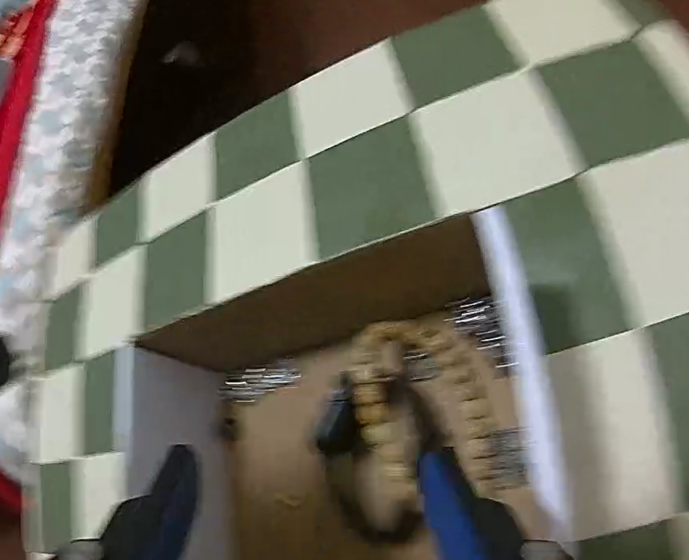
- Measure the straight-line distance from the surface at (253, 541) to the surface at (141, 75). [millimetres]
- 1653 mm
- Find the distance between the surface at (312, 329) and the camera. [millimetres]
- 233 mm
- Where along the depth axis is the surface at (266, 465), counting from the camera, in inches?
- 9.6 in
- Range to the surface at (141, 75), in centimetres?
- 149.6 cm
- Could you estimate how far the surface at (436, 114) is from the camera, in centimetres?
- 27.5 cm
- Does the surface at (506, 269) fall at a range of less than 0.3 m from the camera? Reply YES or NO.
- YES
